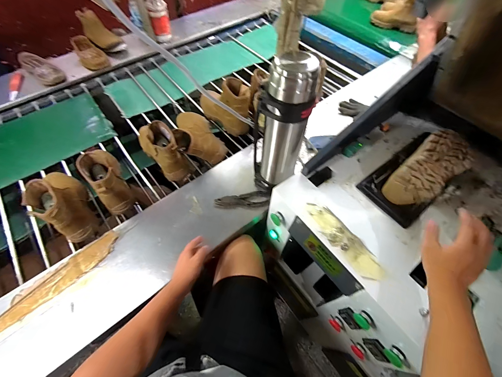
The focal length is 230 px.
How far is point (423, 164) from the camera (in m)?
0.524
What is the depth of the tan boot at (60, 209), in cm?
67.2
